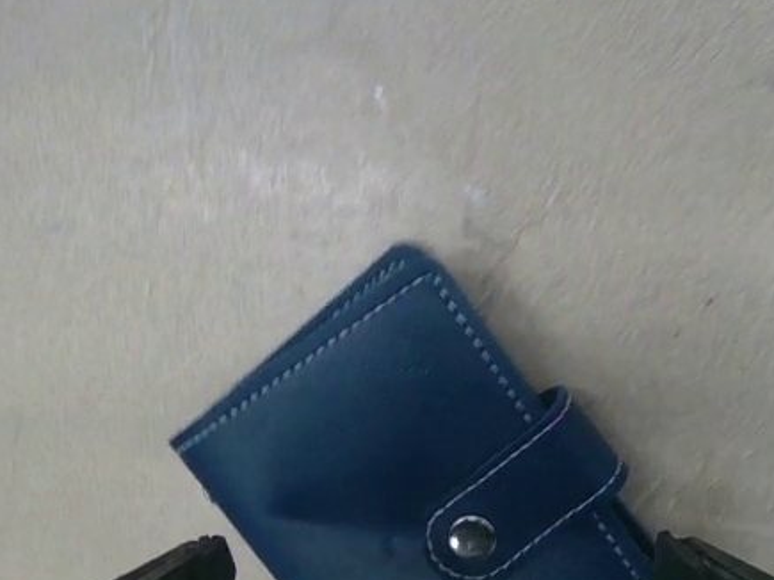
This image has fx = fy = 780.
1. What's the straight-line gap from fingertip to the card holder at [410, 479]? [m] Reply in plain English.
0.016 m from the fingertips.
